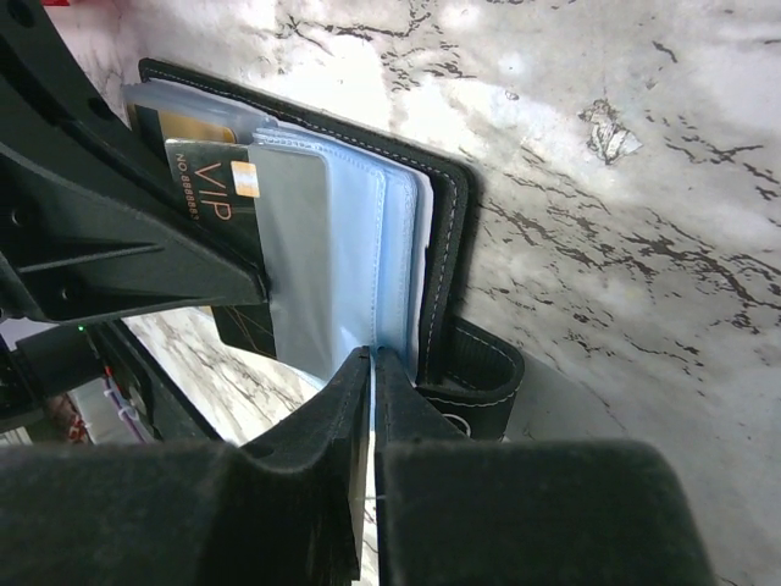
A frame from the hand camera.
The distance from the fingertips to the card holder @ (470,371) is 3.2 cm.
